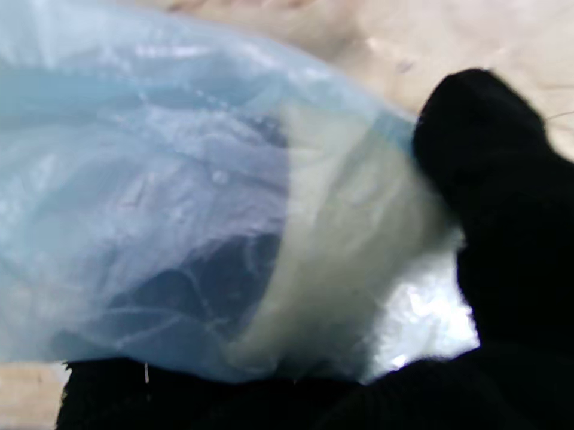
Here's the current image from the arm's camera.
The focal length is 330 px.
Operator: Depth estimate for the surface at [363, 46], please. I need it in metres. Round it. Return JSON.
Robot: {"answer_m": 0.10}
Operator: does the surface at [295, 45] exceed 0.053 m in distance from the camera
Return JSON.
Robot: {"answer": true}
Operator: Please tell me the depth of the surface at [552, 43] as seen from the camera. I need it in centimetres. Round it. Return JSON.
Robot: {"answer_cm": 12}
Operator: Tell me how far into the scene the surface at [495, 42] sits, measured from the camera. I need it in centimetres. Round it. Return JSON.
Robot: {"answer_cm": 11}
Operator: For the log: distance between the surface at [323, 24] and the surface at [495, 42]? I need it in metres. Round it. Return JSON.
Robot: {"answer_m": 0.06}
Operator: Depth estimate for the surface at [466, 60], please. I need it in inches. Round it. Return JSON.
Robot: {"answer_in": 5}
